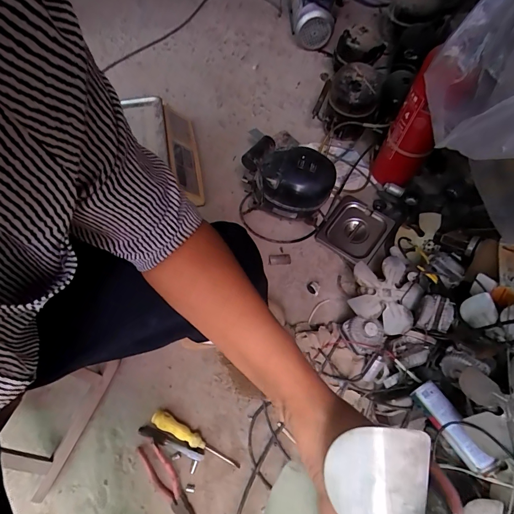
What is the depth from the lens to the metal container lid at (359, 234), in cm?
90.4
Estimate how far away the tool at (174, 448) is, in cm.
66.9
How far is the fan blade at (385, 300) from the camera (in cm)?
77.3
